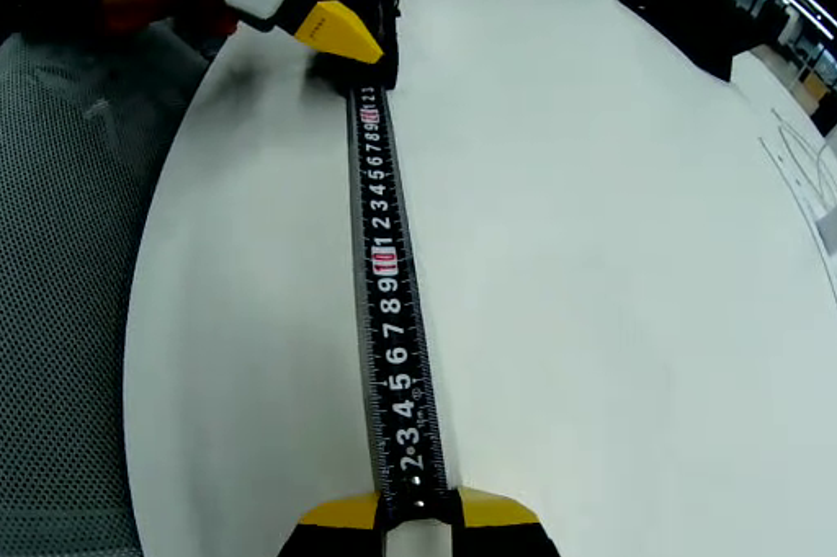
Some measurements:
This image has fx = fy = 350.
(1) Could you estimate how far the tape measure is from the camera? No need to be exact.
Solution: 13 cm
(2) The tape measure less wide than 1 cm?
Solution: no
